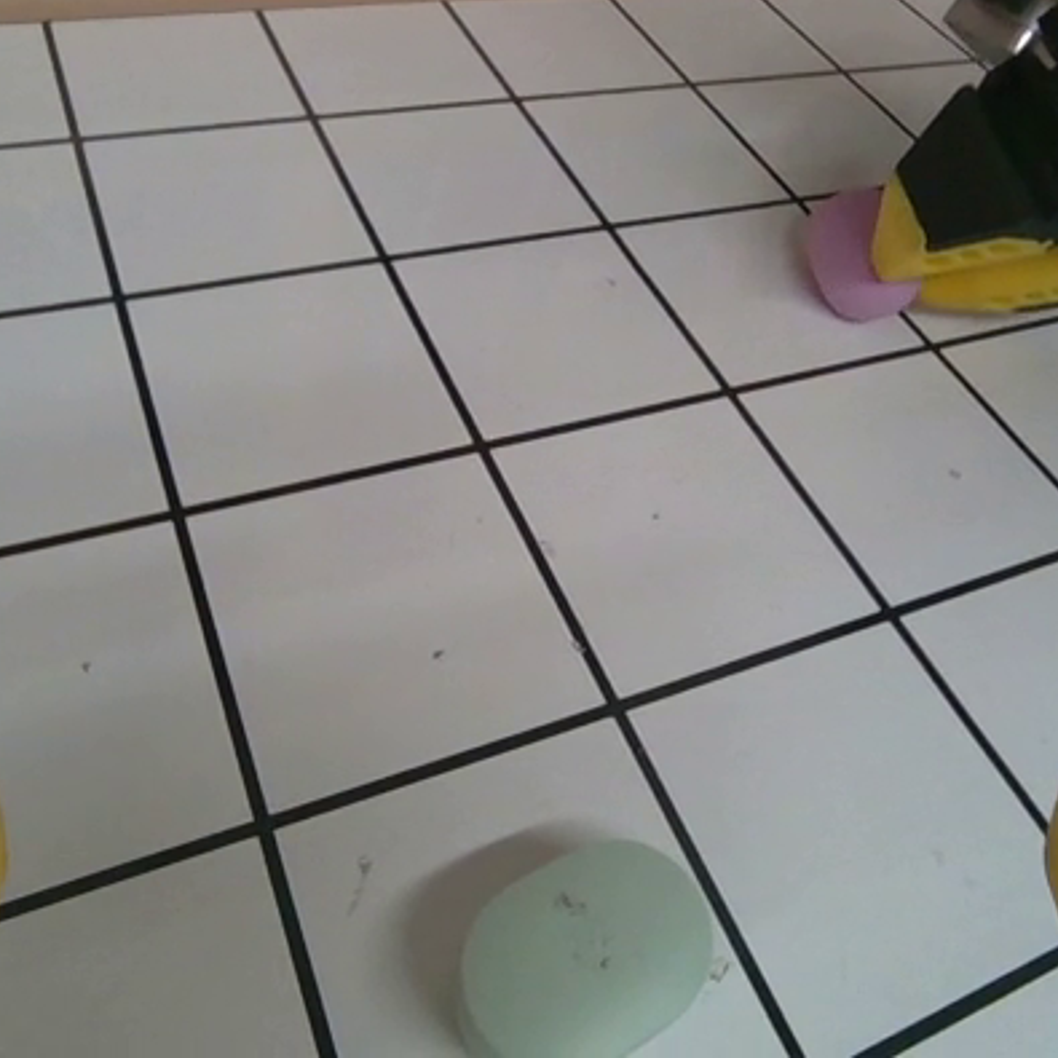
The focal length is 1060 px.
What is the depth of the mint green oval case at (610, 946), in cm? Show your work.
Actual span ≈ 5.5 cm
Opposite edges: (464, 946), (713, 946)
Apparent span = 713 - 464 = 249 px
Depth = focal length · actual span / apparent span = 1060 · 5.5 / 249 = 23.4 cm
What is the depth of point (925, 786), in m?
0.294
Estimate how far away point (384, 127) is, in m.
0.474
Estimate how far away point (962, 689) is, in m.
0.319
